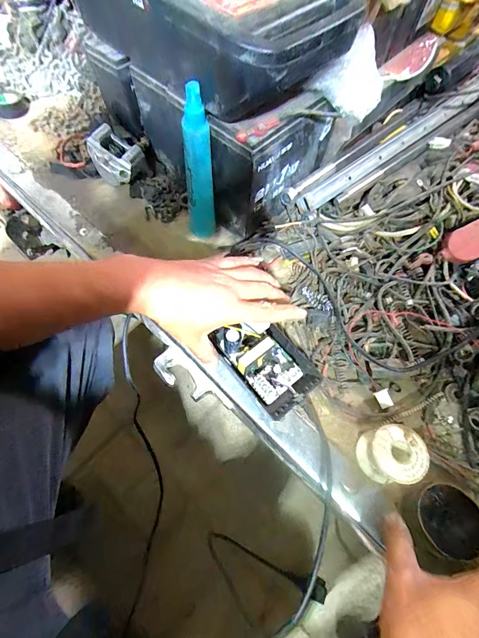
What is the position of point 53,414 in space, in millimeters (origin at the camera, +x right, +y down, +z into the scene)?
(-206, 106, 357)

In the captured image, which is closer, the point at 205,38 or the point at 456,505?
the point at 205,38

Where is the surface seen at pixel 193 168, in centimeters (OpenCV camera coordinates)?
(-5.8, -18.9, 40.3)

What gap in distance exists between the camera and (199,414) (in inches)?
26.95

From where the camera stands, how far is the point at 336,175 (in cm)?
48.9

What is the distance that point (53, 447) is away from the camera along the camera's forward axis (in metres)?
0.35

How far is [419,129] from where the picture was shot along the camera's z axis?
53.4cm

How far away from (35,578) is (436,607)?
34.6 centimetres

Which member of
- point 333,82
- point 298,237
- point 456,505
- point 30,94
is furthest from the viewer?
point 30,94

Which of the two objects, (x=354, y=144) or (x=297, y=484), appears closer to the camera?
(x=354, y=144)

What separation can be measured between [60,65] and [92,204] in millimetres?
330

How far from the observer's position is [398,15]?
443mm

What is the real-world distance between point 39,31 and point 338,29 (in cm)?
60.6

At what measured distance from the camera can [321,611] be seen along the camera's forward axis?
21.78 inches

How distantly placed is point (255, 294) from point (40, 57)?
2.214 ft

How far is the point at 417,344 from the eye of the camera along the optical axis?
0.41 meters

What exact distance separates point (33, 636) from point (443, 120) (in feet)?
2.84

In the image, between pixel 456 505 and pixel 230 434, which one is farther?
pixel 230 434

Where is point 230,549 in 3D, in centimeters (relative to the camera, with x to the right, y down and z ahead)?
(-1.6, 39.9, 56.4)

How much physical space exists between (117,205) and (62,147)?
162 mm

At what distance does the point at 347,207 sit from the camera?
0.52m

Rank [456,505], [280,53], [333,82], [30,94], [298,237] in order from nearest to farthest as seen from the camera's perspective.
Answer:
[280,53] → [456,505] → [333,82] → [298,237] → [30,94]

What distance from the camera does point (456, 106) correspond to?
0.56m
